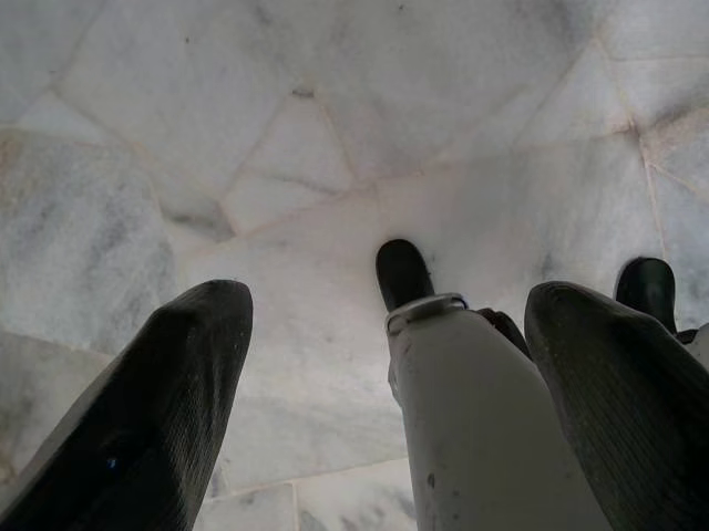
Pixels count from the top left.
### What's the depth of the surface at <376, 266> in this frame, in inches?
26.2 inches

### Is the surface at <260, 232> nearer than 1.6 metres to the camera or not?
yes

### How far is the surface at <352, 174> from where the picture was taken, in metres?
0.658 metres

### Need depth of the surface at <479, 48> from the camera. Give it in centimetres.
63.5 centimetres

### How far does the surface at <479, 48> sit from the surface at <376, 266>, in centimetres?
34.2 centimetres

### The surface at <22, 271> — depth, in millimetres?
718 millimetres

